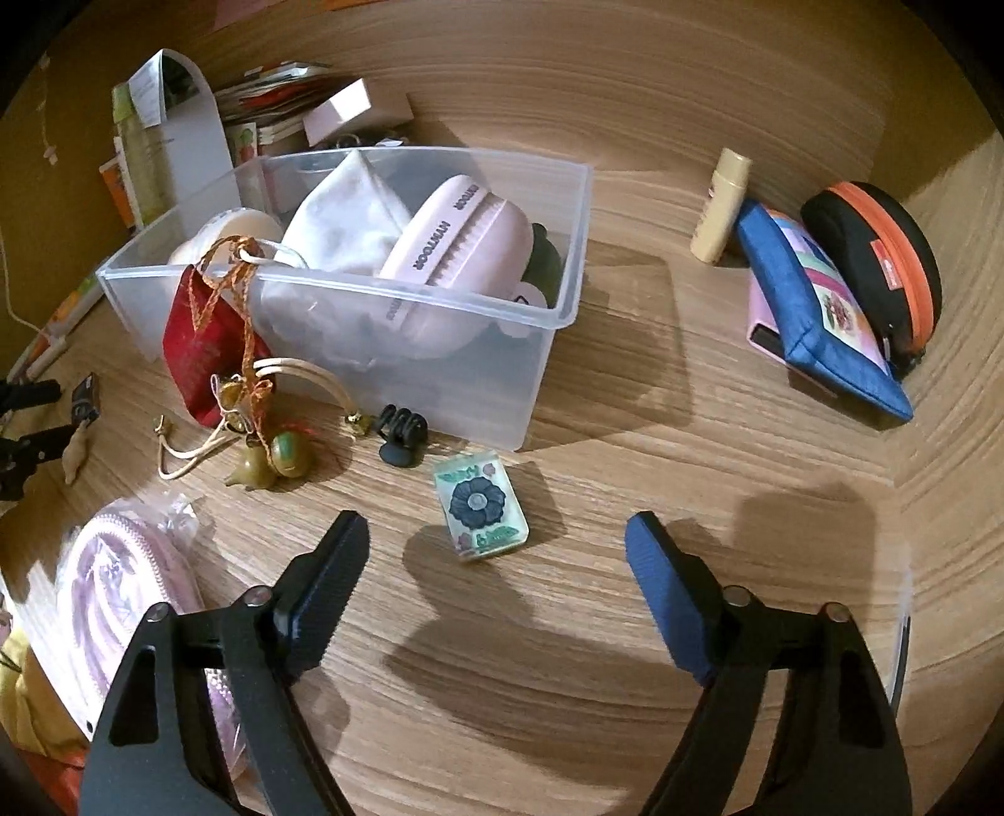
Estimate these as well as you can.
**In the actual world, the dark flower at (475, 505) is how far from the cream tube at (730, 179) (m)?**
0.285 m or so.

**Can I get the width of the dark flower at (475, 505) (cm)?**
1.9 cm or so.

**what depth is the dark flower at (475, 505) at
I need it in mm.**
Depth: 130 mm.

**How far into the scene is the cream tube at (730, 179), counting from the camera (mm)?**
Somewhere near 208 mm.

